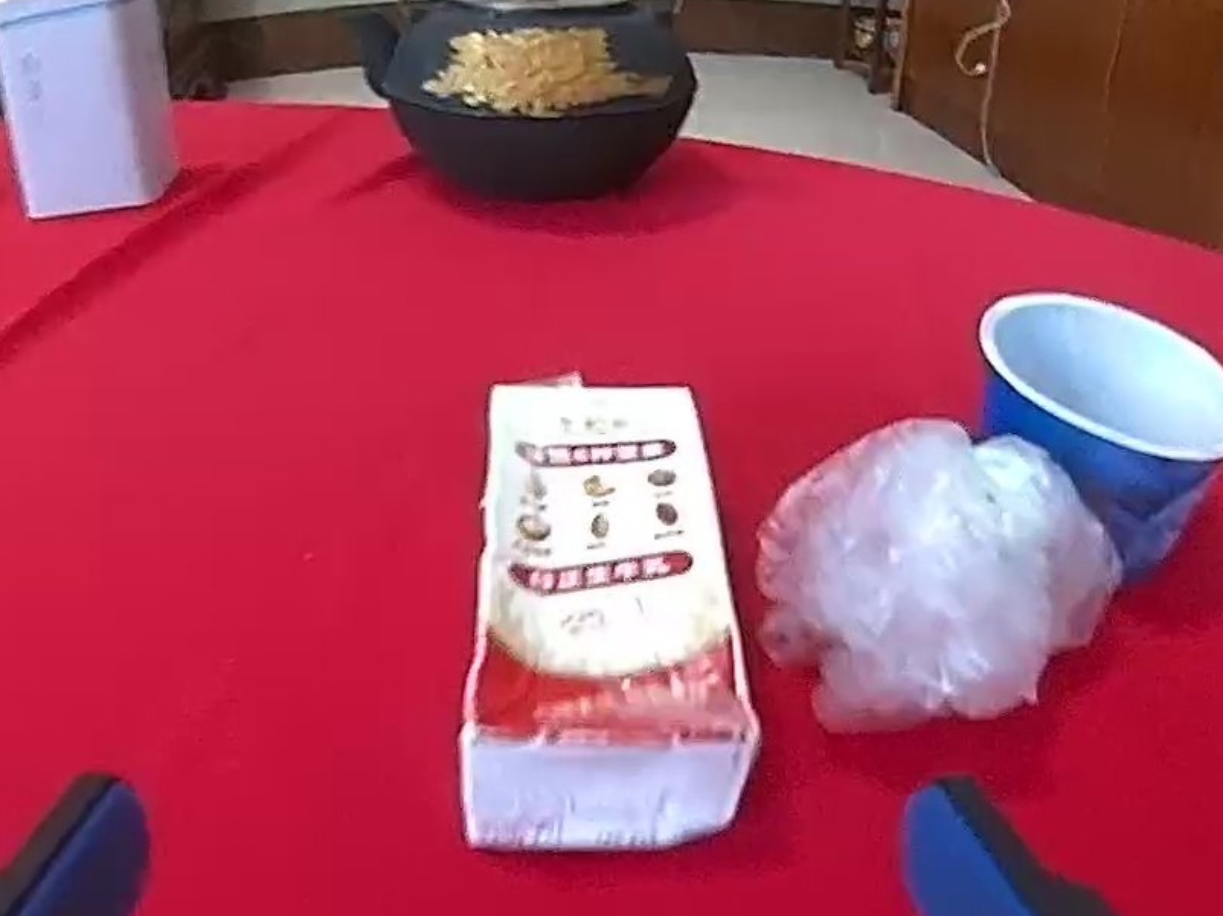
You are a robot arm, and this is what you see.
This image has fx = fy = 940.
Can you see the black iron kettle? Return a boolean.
true

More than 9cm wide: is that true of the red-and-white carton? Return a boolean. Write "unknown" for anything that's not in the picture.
false

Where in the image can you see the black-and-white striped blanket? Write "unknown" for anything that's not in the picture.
unknown

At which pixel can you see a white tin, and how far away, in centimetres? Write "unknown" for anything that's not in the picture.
<81, 93>, 38.9cm

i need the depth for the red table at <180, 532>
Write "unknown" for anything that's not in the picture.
24.1cm

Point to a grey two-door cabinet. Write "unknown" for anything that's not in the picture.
unknown

